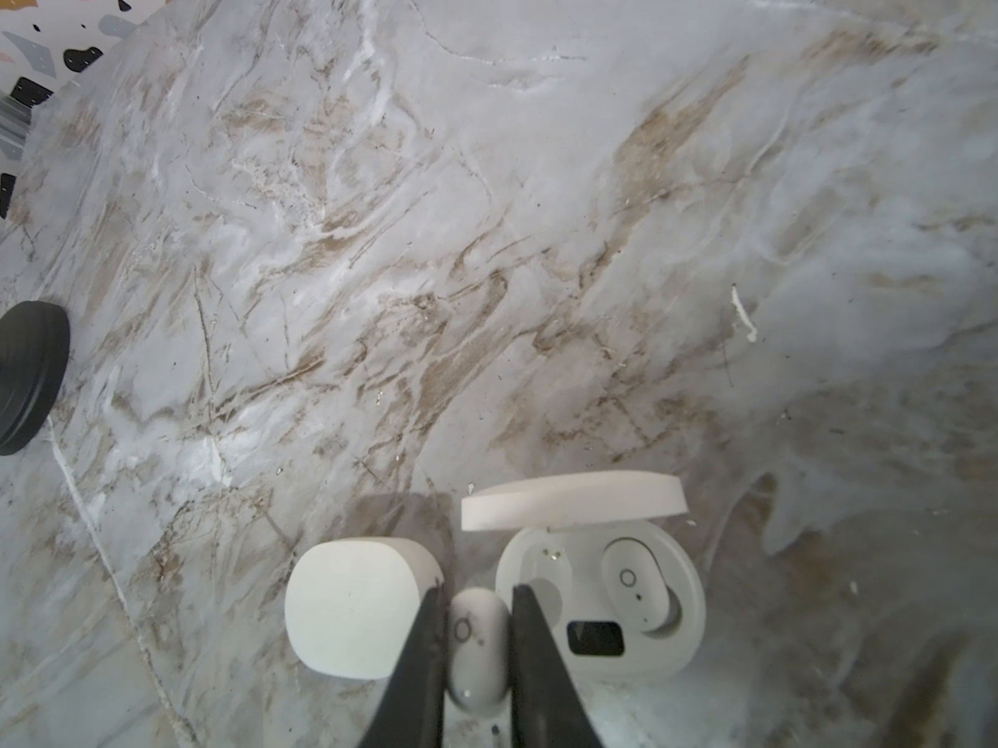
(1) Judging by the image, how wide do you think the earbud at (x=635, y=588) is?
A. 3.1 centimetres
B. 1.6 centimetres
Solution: B
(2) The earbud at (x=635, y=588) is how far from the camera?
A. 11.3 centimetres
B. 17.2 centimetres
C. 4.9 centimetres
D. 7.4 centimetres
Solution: A
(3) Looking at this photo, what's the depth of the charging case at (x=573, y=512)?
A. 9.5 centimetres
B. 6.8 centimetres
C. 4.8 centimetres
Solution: A
